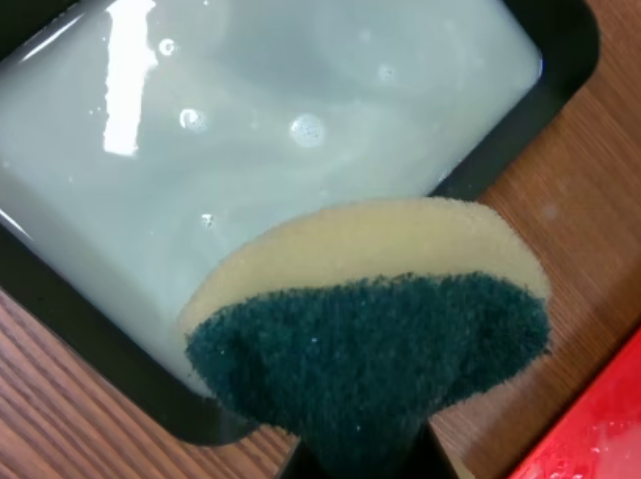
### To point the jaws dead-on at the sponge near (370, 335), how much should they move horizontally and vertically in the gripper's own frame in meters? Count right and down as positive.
(0.001, -0.032)

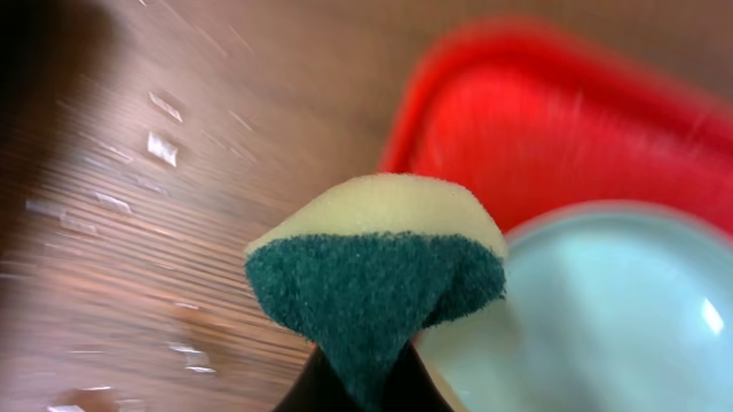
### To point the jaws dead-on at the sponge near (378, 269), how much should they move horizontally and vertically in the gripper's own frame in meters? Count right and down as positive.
(0.003, -0.034)

